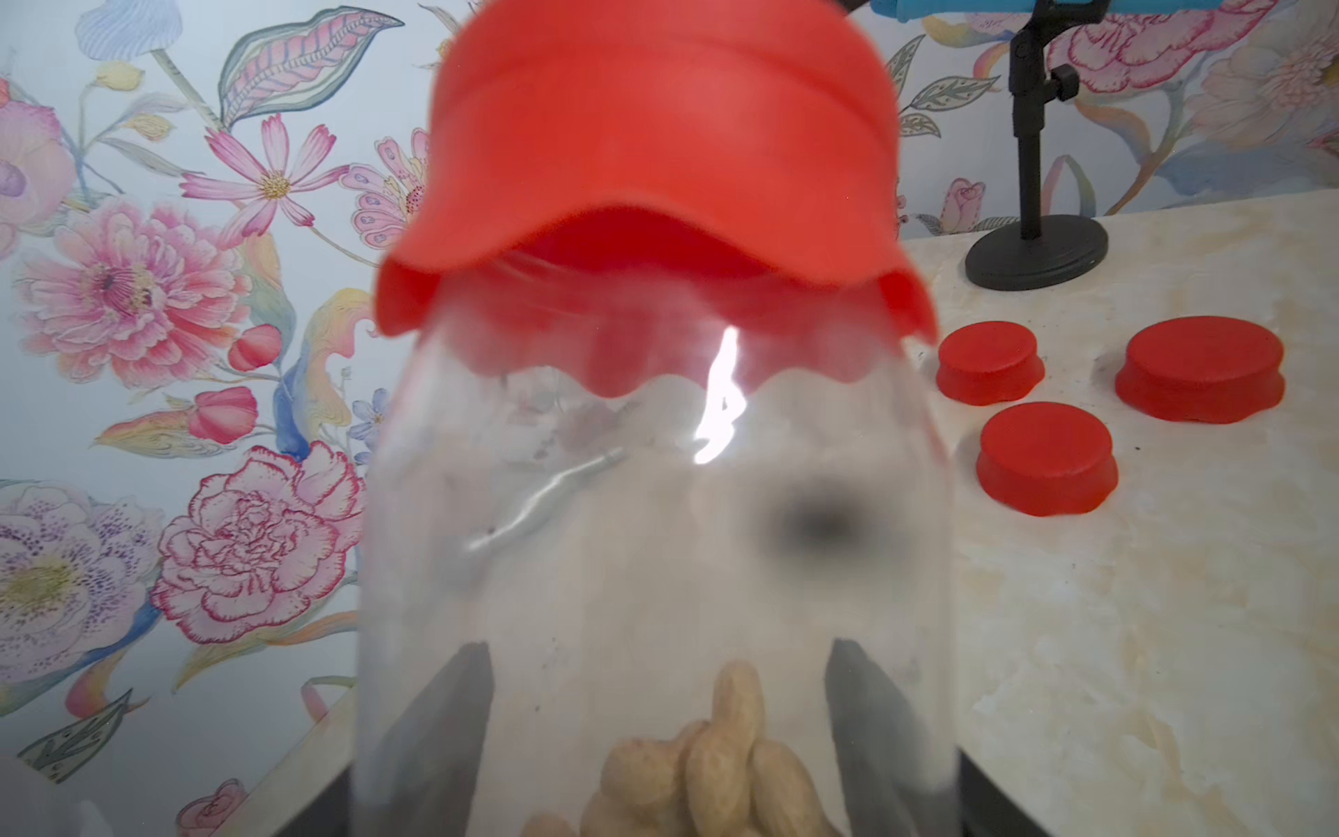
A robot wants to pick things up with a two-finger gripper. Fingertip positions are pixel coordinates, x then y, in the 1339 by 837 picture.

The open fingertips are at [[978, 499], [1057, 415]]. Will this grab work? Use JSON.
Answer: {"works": true}

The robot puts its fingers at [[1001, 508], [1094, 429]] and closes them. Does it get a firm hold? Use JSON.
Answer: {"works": true}

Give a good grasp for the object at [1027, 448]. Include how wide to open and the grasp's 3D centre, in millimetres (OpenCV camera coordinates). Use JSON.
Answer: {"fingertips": [[962, 460], [1139, 472]], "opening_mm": 90, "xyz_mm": [249, 36, 308]}

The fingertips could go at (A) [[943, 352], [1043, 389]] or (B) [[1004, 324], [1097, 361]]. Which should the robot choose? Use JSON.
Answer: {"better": "A", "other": "misses"}

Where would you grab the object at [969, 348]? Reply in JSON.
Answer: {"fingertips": [[925, 375], [1058, 364]]}

